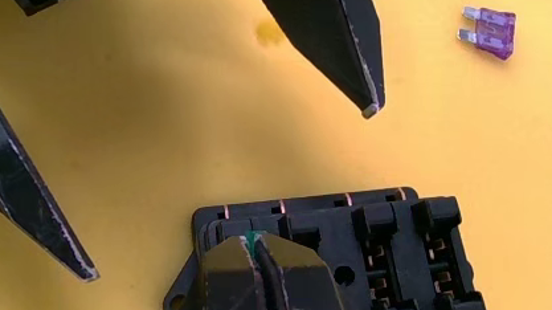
1. What would you say the width of the purplish fuse is? A rough figure will do.
2 cm.
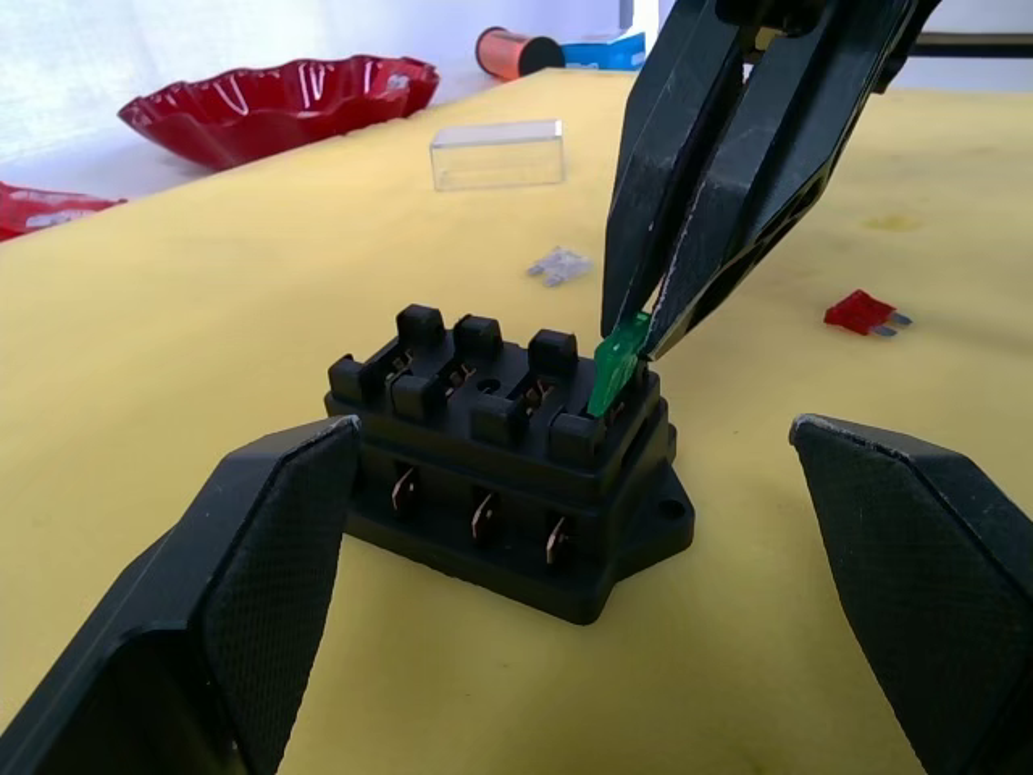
2. What would you say the width of the fuse box is? A rough figure will do.
5 cm.
